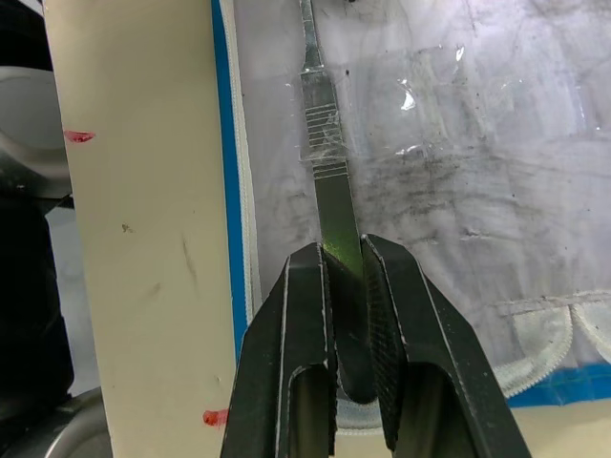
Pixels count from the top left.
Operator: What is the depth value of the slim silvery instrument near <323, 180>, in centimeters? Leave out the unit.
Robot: 11.1
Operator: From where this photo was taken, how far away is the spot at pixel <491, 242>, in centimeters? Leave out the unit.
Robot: 10.7
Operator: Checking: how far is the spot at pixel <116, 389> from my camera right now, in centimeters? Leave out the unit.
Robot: 11.1
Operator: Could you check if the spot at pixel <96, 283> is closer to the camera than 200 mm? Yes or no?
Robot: yes
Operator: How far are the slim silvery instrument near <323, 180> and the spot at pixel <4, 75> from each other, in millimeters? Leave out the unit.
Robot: 274
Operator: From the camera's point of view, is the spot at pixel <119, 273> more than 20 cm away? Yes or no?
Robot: no
